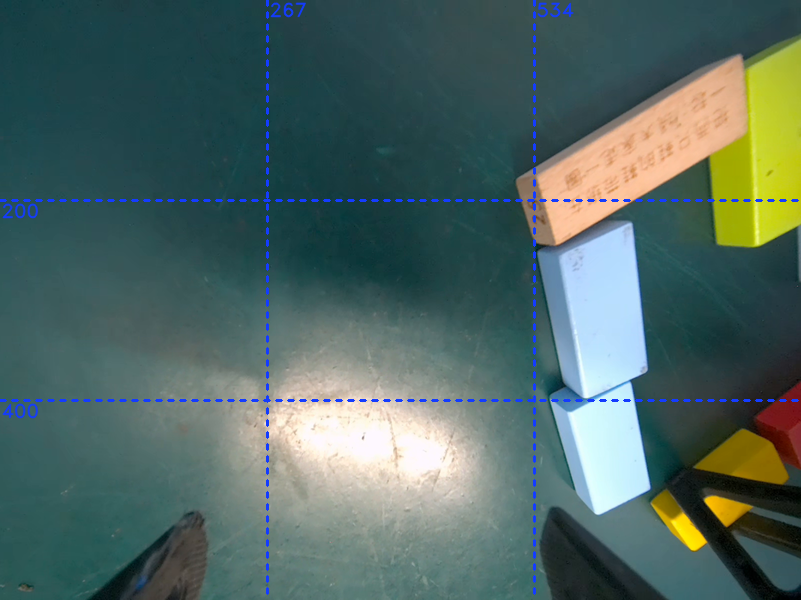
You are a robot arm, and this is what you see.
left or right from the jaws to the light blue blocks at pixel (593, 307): Right.
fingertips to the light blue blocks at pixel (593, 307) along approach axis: 5.1 centimetres.
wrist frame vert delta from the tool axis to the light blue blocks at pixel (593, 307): 3.2 centimetres up.
